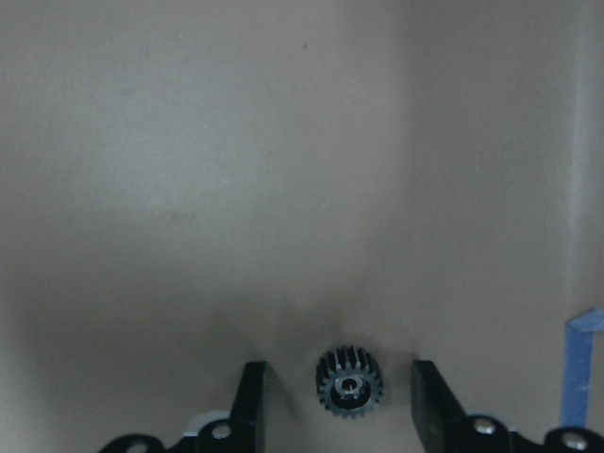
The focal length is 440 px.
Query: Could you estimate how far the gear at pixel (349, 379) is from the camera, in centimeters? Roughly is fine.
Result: 15
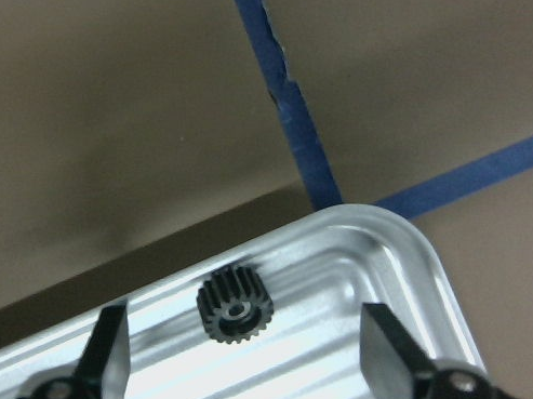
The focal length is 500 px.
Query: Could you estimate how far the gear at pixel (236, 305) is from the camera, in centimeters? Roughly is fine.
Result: 15
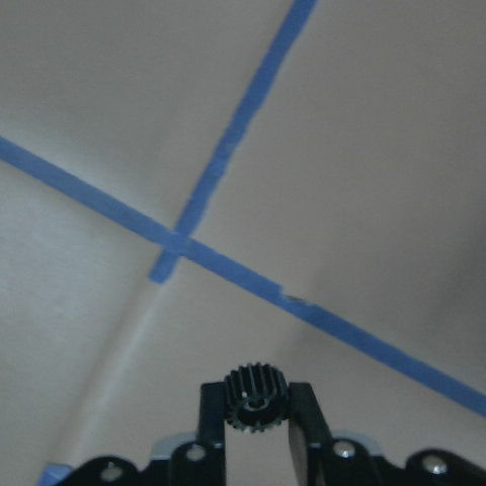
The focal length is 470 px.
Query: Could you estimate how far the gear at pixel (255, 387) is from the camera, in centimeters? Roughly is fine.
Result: 15
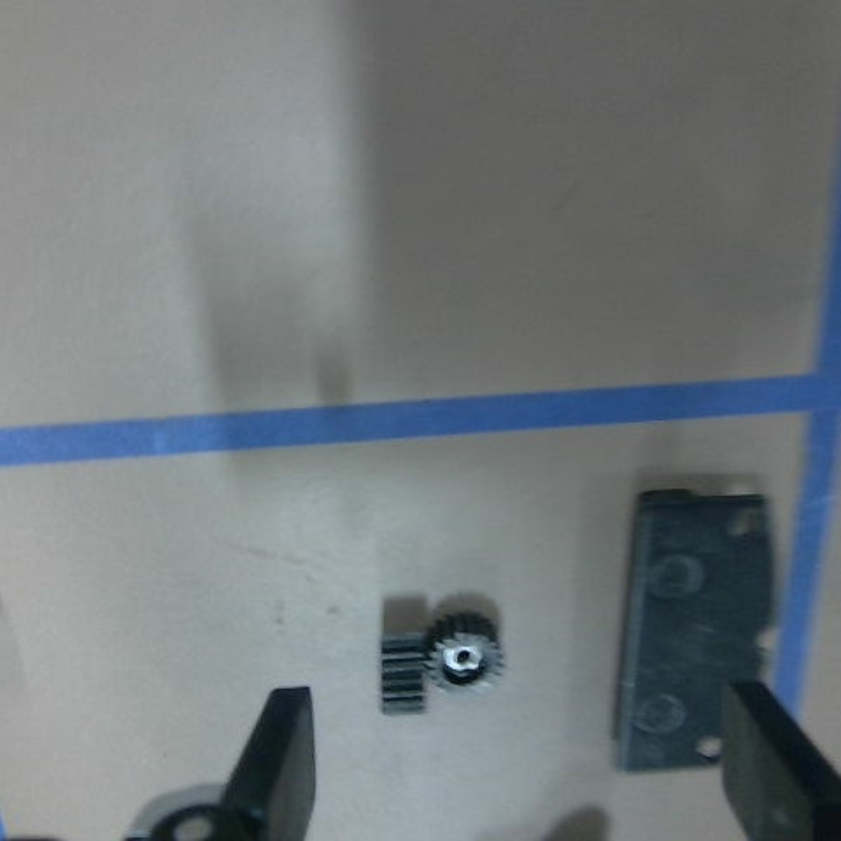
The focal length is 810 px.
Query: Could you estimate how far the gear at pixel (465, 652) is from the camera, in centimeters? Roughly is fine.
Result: 23
